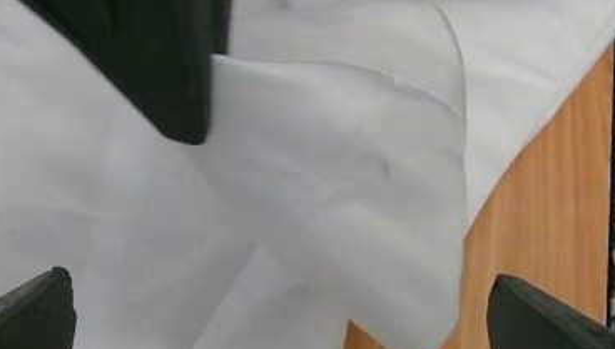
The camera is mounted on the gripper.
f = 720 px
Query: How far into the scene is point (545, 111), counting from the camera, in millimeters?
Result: 364 mm from the camera.
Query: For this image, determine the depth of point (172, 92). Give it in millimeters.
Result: It's about 184 mm away.
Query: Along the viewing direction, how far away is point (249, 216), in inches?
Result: It's about 8.6 in away.
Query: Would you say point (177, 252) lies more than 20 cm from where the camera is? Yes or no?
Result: yes
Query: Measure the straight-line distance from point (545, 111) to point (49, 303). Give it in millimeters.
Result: Around 292 mm, point to point.
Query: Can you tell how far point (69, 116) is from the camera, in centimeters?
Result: Somewhere near 41.0 cm.
